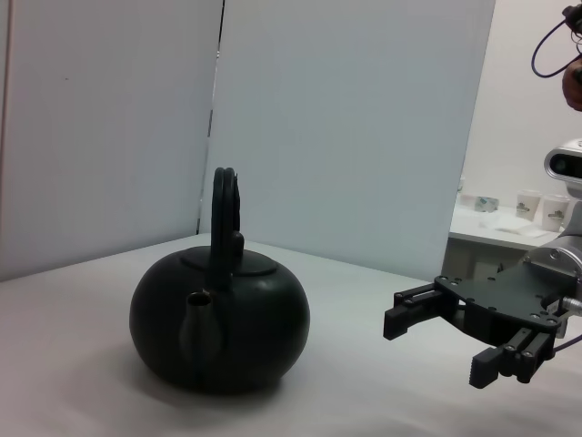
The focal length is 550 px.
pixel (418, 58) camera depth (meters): 0.78
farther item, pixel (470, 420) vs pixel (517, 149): pixel (517, 149)
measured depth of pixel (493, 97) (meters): 2.09
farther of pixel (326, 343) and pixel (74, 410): pixel (326, 343)
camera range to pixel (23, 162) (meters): 0.56
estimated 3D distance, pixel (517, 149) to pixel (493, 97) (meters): 0.21
